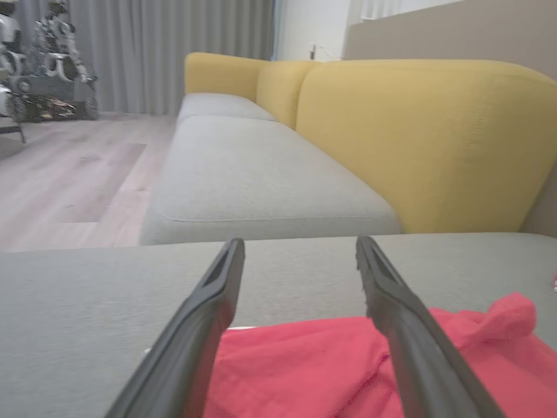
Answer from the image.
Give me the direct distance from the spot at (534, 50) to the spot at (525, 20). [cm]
9.4cm
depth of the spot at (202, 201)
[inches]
22.3in
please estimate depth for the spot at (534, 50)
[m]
0.663m
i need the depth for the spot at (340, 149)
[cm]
103.4cm
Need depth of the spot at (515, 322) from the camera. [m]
0.177m
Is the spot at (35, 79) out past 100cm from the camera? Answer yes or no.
Yes
